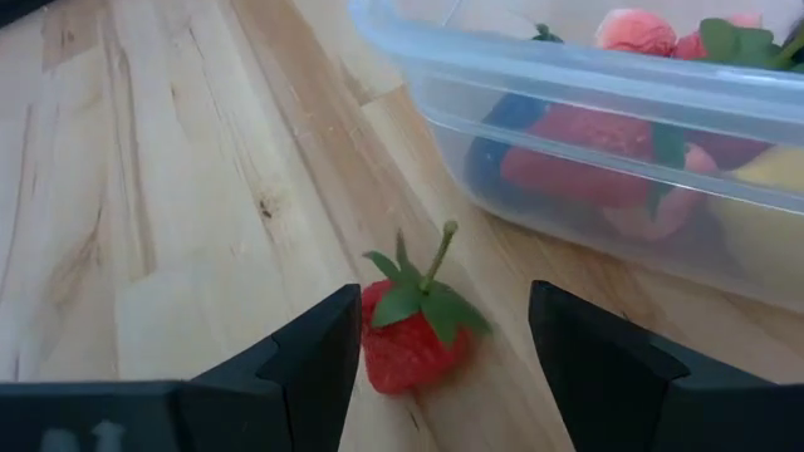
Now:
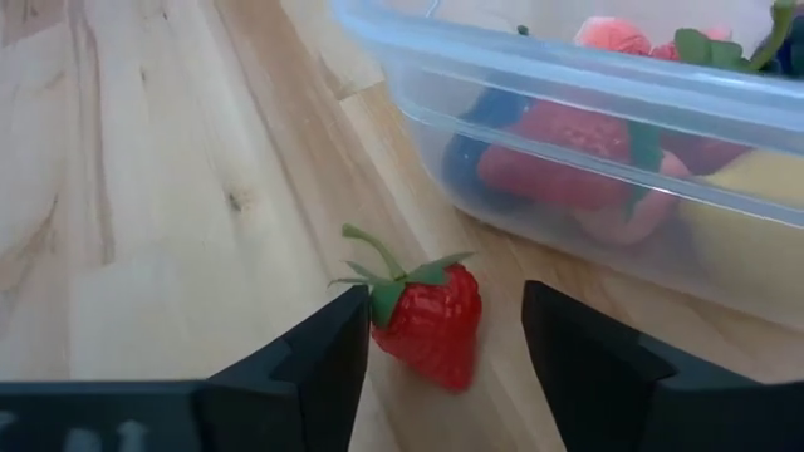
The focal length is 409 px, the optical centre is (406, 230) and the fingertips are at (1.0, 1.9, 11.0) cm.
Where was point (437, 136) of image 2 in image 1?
[459, 139]
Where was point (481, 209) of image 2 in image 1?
[507, 209]
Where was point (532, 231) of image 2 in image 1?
[559, 230]
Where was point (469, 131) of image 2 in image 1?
[490, 133]
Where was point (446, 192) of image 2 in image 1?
[471, 193]
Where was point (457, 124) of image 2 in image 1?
[479, 128]
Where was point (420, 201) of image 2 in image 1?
[445, 202]
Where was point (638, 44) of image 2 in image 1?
[662, 35]
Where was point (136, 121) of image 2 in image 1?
[168, 136]
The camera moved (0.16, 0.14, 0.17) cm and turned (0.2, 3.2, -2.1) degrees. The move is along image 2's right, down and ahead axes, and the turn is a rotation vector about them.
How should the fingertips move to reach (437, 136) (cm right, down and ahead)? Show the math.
Same point in image 1: (459, 139)
Lens distortion: small
Corrected for the turn = (459, 139) rotated by (-0.2, -3.2, 2.1) degrees = (439, 143)
Disparity in y = 143 - 136 = 7 px, too small to triangulate
Depth ≈ 10.0 cm
Right of the camera = (x - centre x) * depth / focal length = (437 - 406) * 10.0 / 409 = 0.8 cm
Down from the camera = (y - centre y) * depth / focal length = (136 - 230) * 10.0 / 409 = -2.3 cm
Offset = (right, down, depth) - fingertips = (0.8, -2.3, 10.0) - (1.0, 1.9, 11.0) = (-0.2, -4.2, -1.0) cm
Between the fingers? no
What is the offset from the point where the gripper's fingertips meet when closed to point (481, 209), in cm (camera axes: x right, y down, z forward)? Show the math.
Same point in image 1: (507, 209)
Lens distortion: small
Corrected for the turn = (507, 209) rotated by (-0.2, -3.2, 2.1) degrees = (484, 214)
Disparity in y = 214 - 209 = 5 px, too small to triangulate
Depth ≈ 12.9 cm
Right of the camera = (x - centre x) * depth / focal length = (481 - 406) * 12.9 / 409 = 2.4 cm
Down from the camera = (y - centre y) * depth / focal length = (209 - 230) * 12.9 / 409 = -0.7 cm
Offset = (right, down, depth) - fingertips = (2.4, -0.7, 12.9) - (1.0, 1.9, 11.0) = (1.4, -2.6, 1.9) cm
Between the fingers? no
